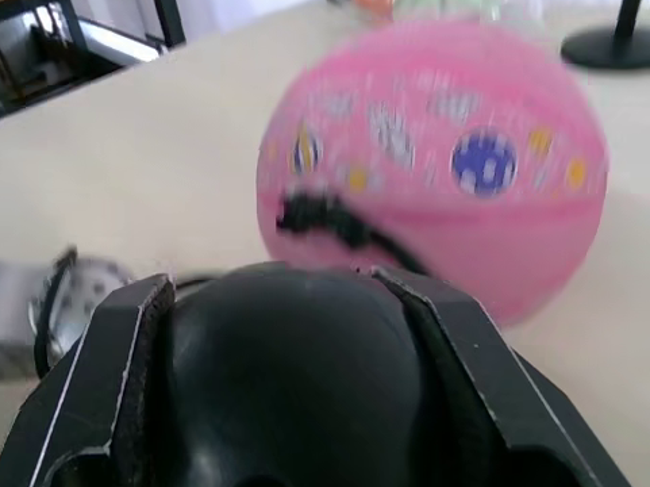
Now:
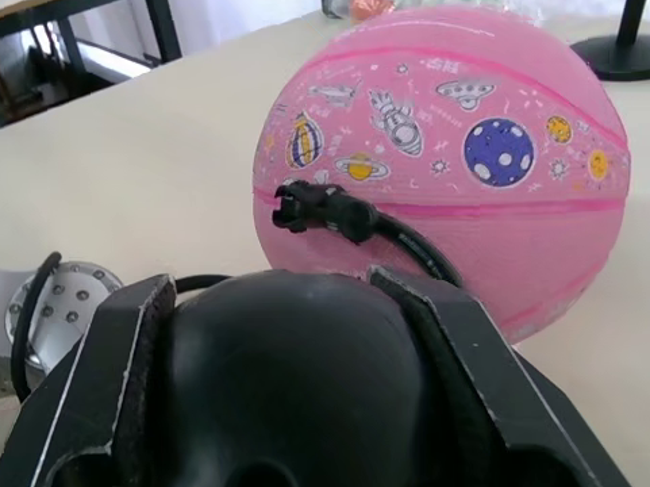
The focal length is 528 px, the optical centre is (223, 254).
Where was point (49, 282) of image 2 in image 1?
[66, 276]
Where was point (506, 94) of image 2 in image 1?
[491, 107]
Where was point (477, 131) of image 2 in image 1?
[464, 143]
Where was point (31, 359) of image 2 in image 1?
[53, 347]
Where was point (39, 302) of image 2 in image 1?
[58, 295]
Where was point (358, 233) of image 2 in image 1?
[354, 239]
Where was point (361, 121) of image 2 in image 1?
[358, 132]
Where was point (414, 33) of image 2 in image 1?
[409, 47]
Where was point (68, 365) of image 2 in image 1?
on the gripper
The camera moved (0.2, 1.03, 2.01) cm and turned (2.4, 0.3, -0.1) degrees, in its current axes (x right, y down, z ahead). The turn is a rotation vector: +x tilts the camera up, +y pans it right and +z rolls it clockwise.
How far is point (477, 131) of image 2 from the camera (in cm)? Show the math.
Same point in image 1: (464, 143)
Lens distortion: small
Corrected for the turn = (464, 143) rotated by (-2.4, -0.3, 0.1) degrees = (459, 167)
Shift in y = 167 - 131 = 36 px
Pixels from centre = 167 - 254 = -87 px
Depth = (focal length × move down - pixels from centre × move ahead) / shift = (528 × 1.03 - (-87) × 2.01) / 36 = (543.84 - (-174.87)) / 36 = 718.71 / 36 = 20.0 cm
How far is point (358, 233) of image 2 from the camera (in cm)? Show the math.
Same point in image 1: (354, 239)
Lens distortion: small
Corrected for the turn = (354, 239) rotated by (-2.4, -0.3, 0.1) degrees = (351, 261)
Shift in y = 261 - 233 = 28 px
Pixels from centre = 261 - 254 = 7 px
Depth = (focal length × move down - pixels from centre × move ahead) / shift = (528 × 1.03 - 7 × 2.01) / 28 = (543.84 - 14.07) / 28 = 529.77 / 28 = 18.9 cm
